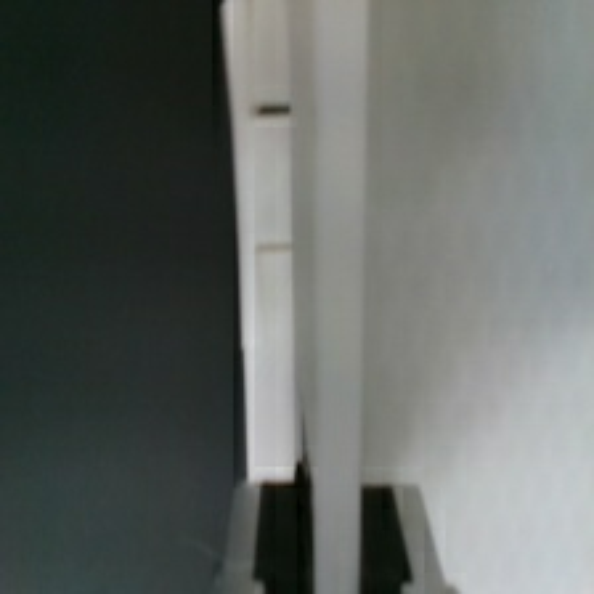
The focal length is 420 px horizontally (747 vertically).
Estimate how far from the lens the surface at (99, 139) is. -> Depth: 5.2 in.
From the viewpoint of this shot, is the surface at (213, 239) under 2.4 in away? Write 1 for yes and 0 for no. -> 0
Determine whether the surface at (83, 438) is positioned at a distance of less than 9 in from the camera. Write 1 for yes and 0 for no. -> 1
